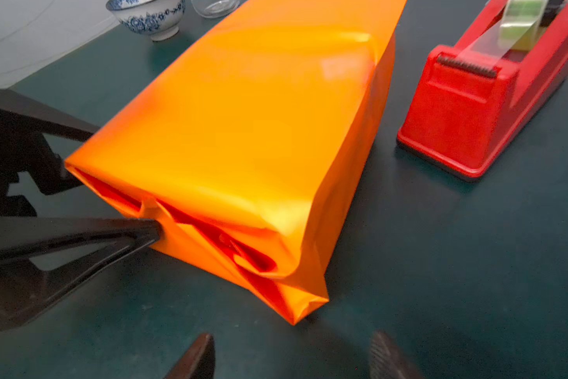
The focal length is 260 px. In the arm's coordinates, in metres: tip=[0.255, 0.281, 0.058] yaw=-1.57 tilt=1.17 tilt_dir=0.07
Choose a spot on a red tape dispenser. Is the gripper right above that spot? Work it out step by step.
Red tape dispenser: pixel (487, 82)
Spot straight below the gripper: (302, 370)
Gap right in the picture ≈ 0.112 m
Gap up in the picture ≈ 0.109 m
Picture right, in the arm's axes = (cos(yaw), sin(yaw)) = (cos(-1.57), sin(-1.57)) = (0.001, -1.000)
Picture up, in the arm's axes = (-sin(yaw), cos(yaw)) = (1.000, 0.001)
Move = gap right × picture right + gap up × picture up = 0.112 × (0.001, -1.000) + 0.109 × (1.000, 0.001) = (0.109, -0.112) m
Target = tip + move = (0.255, 0.281) + (0.109, -0.112) = (0.364, 0.169) m
Distance to move = √(0.109² + (-0.112)²) = 0.156 m
Lined up (within 0.02 m)? 0.156 ≥ 0.02, so no
